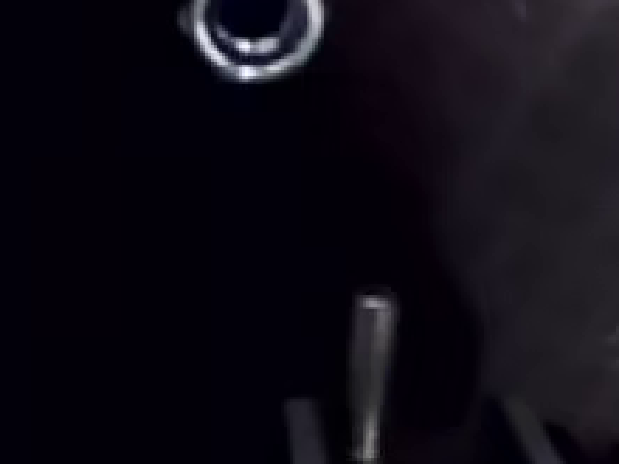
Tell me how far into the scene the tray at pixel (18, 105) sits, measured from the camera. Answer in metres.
0.154m
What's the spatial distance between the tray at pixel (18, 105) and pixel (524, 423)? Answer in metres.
0.091m
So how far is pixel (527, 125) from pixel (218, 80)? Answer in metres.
0.049m
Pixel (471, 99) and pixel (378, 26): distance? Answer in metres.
0.019m
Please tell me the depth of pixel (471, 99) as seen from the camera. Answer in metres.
0.165m
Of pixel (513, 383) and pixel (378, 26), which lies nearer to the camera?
Pixel (378, 26)
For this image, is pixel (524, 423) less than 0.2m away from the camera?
Yes
